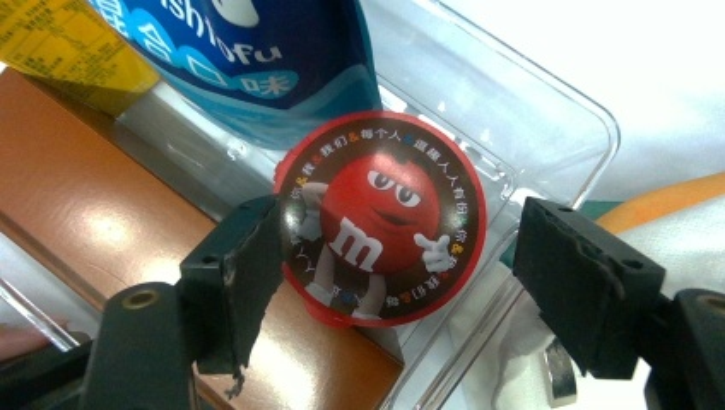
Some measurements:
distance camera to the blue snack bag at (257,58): 77 mm
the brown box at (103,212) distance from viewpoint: 130 mm
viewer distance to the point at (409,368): 179 mm
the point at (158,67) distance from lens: 110 mm
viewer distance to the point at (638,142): 191 mm
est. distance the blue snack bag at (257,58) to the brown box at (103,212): 93 mm
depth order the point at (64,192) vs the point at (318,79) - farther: the point at (64,192)
